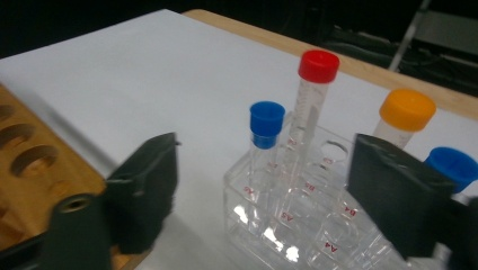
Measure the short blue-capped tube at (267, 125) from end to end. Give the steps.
Actual span ≈ 2.3 cm
Endpoints: (267, 101), (267, 149)
Span in pixels = 149 − 101 = 48 px
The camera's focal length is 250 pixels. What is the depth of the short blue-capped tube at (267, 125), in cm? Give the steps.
Depth = focal length × actual span ÷ span in pixels = 250 × 2.3 ÷ 48 = 12.0 cm
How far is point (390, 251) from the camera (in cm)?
11.6
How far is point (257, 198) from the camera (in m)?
0.13
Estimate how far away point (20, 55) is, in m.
0.39
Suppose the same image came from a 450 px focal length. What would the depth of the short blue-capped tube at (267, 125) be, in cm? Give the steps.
Depth = focal length × actual span ÷ span in pixels = 450 × 2.3 ÷ 48 = 21.6 cm
